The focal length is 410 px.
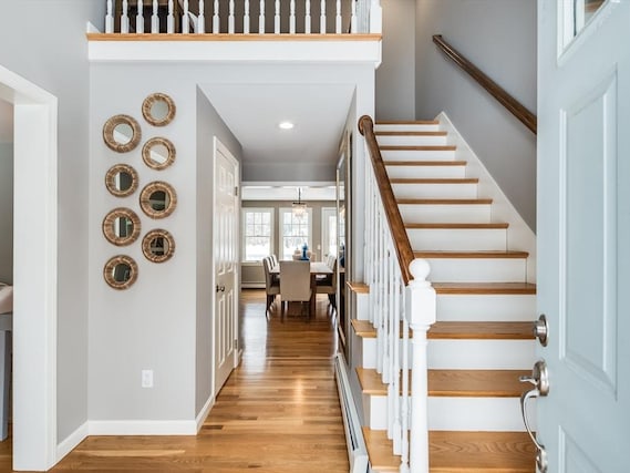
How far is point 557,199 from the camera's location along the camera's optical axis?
0.86m

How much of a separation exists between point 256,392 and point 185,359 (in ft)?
3.22

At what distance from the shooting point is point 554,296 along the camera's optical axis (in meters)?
0.89

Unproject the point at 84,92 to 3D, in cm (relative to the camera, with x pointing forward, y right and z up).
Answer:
(255, -145, 91)

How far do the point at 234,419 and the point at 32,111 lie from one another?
7.57ft

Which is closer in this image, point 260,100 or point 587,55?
point 587,55

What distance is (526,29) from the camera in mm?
2542

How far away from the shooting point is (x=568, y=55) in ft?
2.67

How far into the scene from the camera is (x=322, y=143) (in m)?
4.43

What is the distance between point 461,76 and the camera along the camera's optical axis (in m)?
3.54

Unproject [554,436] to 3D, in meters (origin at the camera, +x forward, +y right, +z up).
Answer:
(0.86, 0.50, -0.42)

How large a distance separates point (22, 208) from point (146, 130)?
85 cm

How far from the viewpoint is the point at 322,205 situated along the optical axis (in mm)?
10652

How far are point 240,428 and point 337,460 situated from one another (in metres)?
0.74

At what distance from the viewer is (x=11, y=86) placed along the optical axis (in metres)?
1.92

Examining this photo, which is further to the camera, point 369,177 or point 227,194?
point 227,194

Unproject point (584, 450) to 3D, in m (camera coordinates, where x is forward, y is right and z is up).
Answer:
(0.75, 0.49, -0.39)

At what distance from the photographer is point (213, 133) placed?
3.15 m

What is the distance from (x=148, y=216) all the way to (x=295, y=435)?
1.71m

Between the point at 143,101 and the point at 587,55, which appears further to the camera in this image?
the point at 143,101

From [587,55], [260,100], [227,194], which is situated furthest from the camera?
[227,194]

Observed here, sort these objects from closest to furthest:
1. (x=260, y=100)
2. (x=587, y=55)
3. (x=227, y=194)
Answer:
1. (x=587, y=55)
2. (x=260, y=100)
3. (x=227, y=194)

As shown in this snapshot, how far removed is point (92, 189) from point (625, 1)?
2741 millimetres
